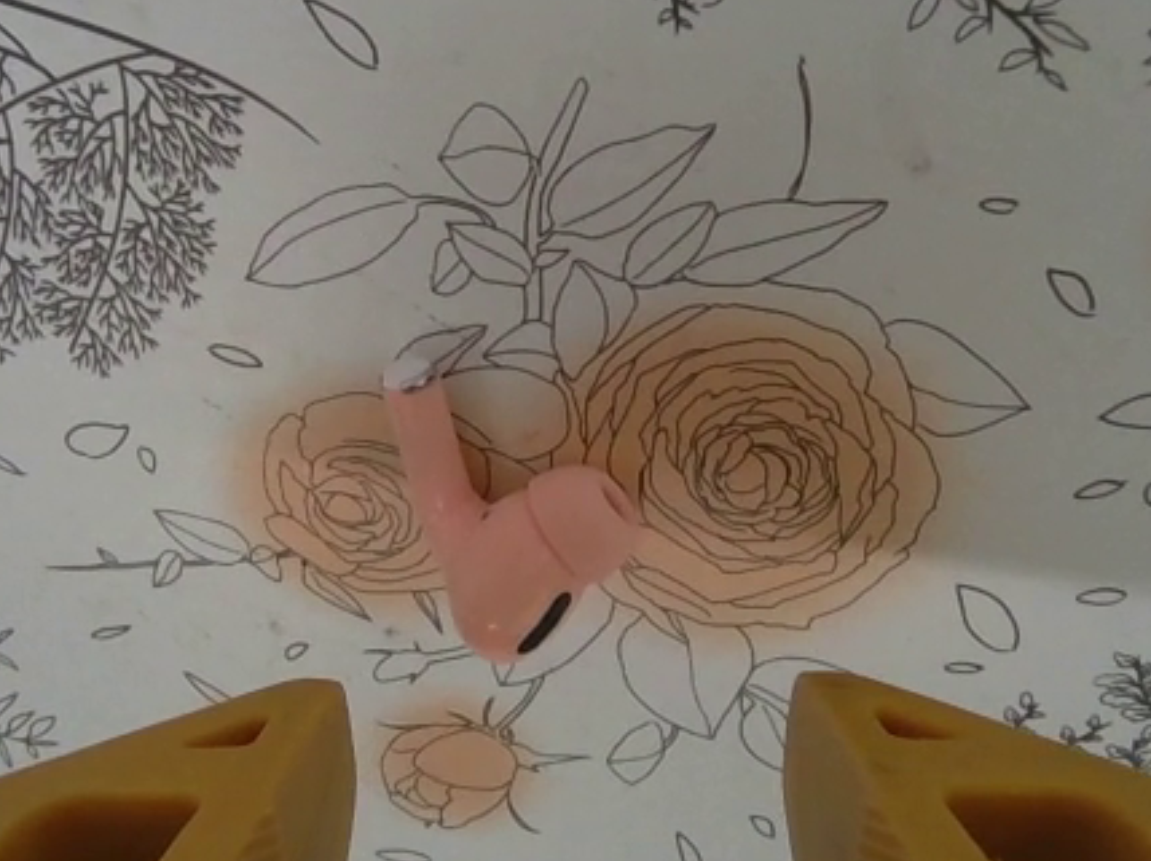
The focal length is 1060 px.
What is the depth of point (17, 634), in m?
0.137
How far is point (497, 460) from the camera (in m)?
0.115
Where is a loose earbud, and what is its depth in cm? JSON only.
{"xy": [500, 559], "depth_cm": 11.6}
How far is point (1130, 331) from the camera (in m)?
0.098
